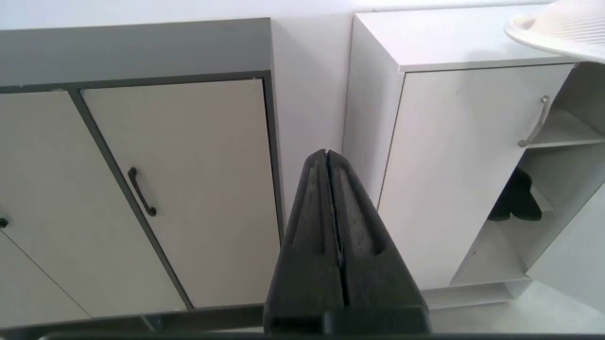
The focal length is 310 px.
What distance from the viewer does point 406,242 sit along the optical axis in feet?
2.265

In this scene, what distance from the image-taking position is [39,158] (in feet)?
1.531

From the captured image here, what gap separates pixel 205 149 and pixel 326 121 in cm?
39.4

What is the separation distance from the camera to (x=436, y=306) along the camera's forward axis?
3.009 ft

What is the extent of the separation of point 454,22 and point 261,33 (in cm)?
35.5

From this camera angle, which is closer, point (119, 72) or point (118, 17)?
point (119, 72)

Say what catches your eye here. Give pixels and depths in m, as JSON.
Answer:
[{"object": "white cabinet", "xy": [444, 57], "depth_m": 0.443}, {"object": "metal handle", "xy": [541, 122], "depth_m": 0.499}]

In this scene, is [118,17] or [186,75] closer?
[186,75]

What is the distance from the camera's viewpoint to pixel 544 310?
0.933 metres

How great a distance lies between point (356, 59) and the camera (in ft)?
2.077

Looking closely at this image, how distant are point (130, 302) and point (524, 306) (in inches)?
43.95

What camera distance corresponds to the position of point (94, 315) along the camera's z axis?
0.780 meters

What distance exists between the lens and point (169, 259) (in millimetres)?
650

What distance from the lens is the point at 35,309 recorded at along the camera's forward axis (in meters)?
0.742

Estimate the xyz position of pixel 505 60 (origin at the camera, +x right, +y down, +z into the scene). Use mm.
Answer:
(289, -161, 436)

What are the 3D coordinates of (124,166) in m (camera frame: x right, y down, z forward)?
(-0.280, -0.012, 0.489)

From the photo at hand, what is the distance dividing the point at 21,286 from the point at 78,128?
491mm

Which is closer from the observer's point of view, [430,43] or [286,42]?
[430,43]
